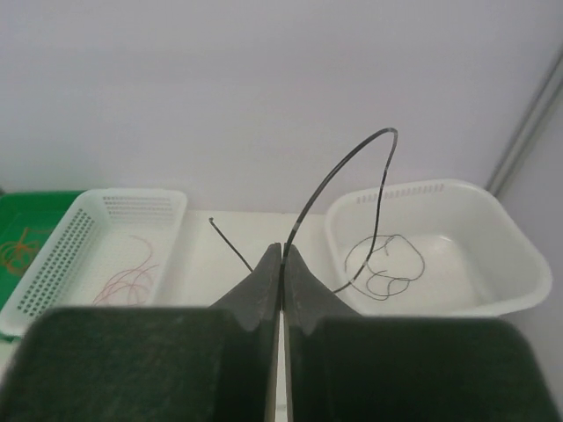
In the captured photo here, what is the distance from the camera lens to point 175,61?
0.597 meters

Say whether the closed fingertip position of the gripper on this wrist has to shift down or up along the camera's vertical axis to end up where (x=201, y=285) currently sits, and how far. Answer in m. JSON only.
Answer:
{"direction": "down", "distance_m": 0.133}

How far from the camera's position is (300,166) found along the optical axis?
75.2 centimetres

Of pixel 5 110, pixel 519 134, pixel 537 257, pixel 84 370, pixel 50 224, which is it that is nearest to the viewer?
pixel 84 370

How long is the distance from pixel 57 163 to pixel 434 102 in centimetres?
82.9

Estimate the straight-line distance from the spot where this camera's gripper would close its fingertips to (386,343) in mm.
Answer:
118

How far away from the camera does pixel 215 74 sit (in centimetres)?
60.8

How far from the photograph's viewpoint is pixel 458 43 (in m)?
0.539

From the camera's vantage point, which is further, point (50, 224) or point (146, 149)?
point (50, 224)

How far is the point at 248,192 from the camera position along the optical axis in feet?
2.699

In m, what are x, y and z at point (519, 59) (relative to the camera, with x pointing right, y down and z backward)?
(0.383, -0.252, -0.549)

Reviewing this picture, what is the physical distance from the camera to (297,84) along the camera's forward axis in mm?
611

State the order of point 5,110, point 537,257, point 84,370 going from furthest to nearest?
1. point 5,110
2. point 537,257
3. point 84,370

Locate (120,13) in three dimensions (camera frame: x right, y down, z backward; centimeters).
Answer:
(-26.0, -32.3, -54.4)

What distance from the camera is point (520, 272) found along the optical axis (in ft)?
1.941

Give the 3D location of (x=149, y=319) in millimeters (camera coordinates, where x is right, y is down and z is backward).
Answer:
(-13, 10, -34)

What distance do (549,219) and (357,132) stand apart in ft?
1.193

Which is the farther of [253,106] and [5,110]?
[5,110]

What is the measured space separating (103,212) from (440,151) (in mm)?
774

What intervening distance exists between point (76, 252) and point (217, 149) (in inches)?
15.30

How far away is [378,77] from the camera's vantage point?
591 millimetres

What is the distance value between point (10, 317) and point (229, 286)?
390 millimetres

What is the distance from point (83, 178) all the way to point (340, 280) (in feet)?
2.198

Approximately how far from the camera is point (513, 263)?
24.06 inches

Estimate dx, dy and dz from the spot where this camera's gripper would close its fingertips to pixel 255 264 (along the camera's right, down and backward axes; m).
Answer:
(-0.059, 0.091, -0.618)

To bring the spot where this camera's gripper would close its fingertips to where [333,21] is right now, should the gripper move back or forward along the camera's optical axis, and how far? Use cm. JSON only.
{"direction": "forward", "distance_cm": 38.0}

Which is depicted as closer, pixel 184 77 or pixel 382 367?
pixel 382 367
